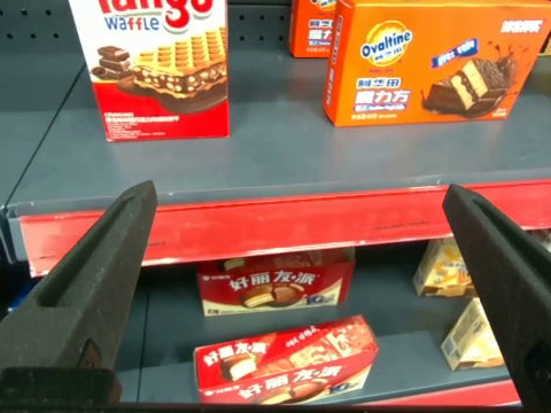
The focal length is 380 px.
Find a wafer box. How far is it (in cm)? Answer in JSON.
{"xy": [154, 40], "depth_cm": 25.3}
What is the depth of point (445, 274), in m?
0.662
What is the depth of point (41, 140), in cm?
29.9
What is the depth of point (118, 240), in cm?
9.6
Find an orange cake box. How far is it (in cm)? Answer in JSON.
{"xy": [432, 59], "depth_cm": 29.9}
